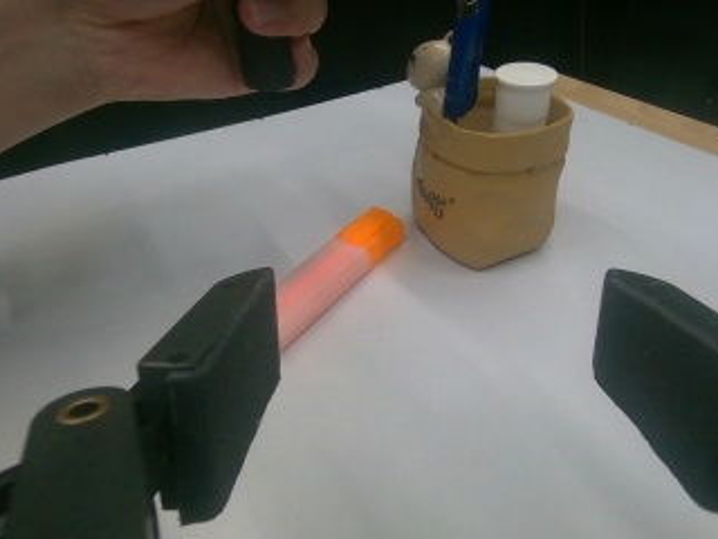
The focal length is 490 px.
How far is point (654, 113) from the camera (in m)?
0.47
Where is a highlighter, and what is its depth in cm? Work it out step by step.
Pixel: (342, 270)
Edges: (313, 254), (346, 291)
Apparent size = √((346 − 313)² + (291 − 254)²) = 50 px
Actual size ≈ 2.7 cm
Depth = focal length × actual size / apparent size = 490 × 2.7 / 50 = 26.5 cm
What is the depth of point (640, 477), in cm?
17.2
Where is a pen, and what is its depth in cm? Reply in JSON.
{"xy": [465, 52], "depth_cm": 21.9}
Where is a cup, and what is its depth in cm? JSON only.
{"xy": [485, 192], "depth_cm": 23.2}
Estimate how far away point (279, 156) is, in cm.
37.9
